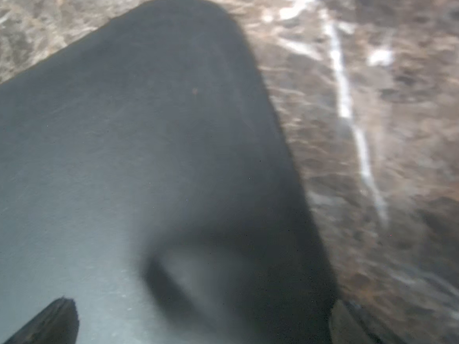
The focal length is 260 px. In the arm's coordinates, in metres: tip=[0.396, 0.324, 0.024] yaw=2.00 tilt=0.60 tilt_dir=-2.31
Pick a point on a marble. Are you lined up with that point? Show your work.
Marble: pixel (412, 24)
Going straight down, the gripper lands at: (209, 295)
Offset right in the picture ≈ 0.077 m
Offset up in the picture ≈ 0.099 m
Picture right, in the arm's axes = (cos(yaw), sin(yaw)) = (cos(2.00), sin(2.00)) = (-0.416, 0.909)
Picture up, in the arm's axes = (-sin(yaw), cos(yaw)) = (-0.909, -0.416)
Move = offset right * picture right + offset up * picture up = 0.077 * (-0.416, 0.909) + 0.099 * (-0.909, -0.416) = (-0.122, 0.029) m
Target = tip + move = (0.396, 0.324) + (-0.122, 0.029) = (0.274, 0.353) m
Length of the move = sqrt((-0.122)^2 + 0.029^2) = 0.125 m
Lined up (within 0.02 m)? 0.125 >= 0.02, so no
